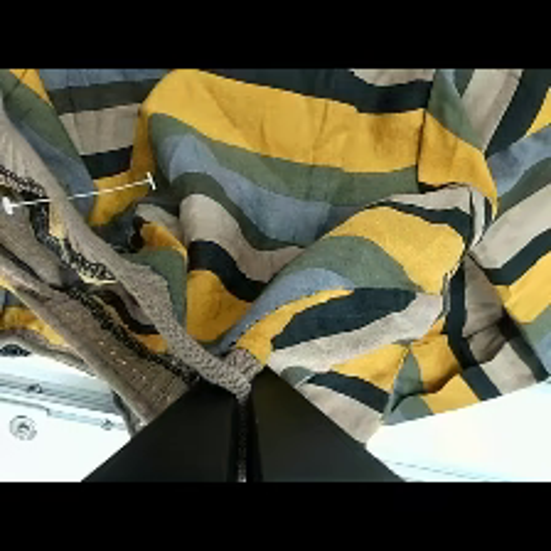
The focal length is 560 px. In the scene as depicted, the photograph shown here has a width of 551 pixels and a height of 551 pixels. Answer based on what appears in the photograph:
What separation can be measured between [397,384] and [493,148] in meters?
0.160

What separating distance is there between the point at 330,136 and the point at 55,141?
14.5cm

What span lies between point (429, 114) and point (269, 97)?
0.269 ft

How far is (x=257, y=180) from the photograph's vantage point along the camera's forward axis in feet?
1.005

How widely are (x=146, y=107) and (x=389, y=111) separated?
0.415 feet

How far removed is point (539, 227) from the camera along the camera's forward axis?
312 mm

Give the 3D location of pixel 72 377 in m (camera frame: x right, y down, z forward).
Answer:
(-0.114, 0.050, 0.388)

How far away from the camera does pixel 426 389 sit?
0.378m

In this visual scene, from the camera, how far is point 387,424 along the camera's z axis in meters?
0.385

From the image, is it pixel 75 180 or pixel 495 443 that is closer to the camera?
pixel 75 180

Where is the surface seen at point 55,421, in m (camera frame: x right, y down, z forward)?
(-0.130, 0.083, 0.401)

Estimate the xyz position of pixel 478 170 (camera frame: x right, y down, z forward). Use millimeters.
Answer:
(124, -69, 292)

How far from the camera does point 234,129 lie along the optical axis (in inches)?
11.85

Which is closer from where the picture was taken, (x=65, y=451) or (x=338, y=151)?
(x=338, y=151)

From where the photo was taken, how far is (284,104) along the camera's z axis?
296 millimetres

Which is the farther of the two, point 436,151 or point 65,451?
point 65,451

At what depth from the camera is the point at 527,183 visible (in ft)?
0.997

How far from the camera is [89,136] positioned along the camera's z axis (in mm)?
306

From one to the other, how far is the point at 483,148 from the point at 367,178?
0.059 meters

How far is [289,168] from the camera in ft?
1.013
